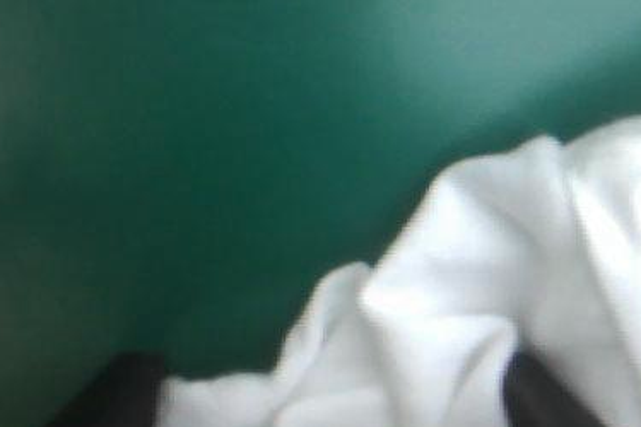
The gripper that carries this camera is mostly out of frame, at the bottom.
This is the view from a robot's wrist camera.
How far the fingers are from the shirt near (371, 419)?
0.7 centimeters
